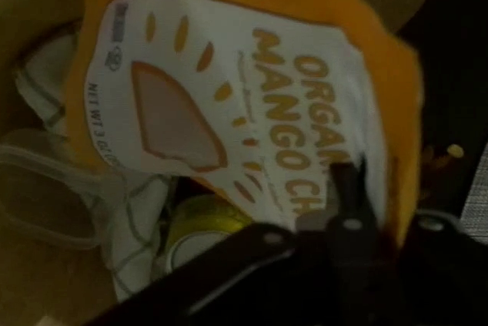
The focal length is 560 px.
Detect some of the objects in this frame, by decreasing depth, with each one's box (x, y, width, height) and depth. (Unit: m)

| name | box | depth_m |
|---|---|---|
| white striped cloth | [15, 28, 158, 273] | 0.357 |
| yellow can | [162, 194, 90, 79] | 0.321 |

